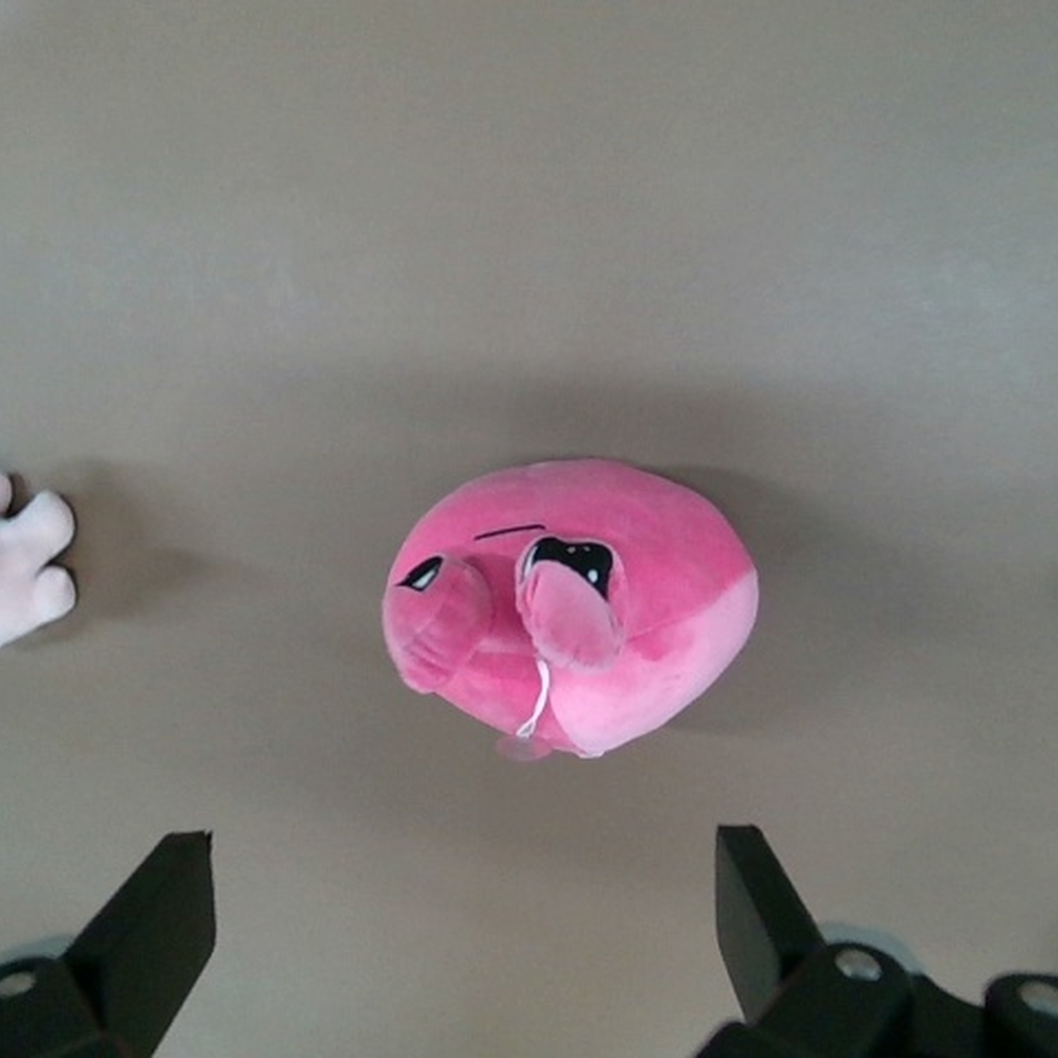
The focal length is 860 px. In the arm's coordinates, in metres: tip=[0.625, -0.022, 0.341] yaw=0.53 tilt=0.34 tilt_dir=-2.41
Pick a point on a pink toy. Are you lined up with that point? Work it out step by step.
Pink toy: at (571, 596)
Spot straight below the gripper: (656, 587)
Offset right in the image ≈ -0.022 m
Offset up in the image ≈ 0.007 m
Image right, in the arm's axes = (cos(yaw), sin(yaw)) = (cos(0.53), sin(0.53)) = (0.863, 0.506)
Image up, in the arm's axes = (-sin(yaw), cos(yaw)) = (-0.506, 0.863)
Move = offset right × image right + offset up × image up = -0.022 × (0.863, 0.506) + 0.007 × (-0.506, 0.863) = (-0.023, -0.005) m
New position = tip + move = (0.625, -0.022) + (-0.023, -0.005) = (0.602, -0.027) m
Distance to move = √((-0.023)² + (-0.005)²) = 0.024 m
Lined up (within 0.02 m)? 0.024 ≥ 0.02, so no
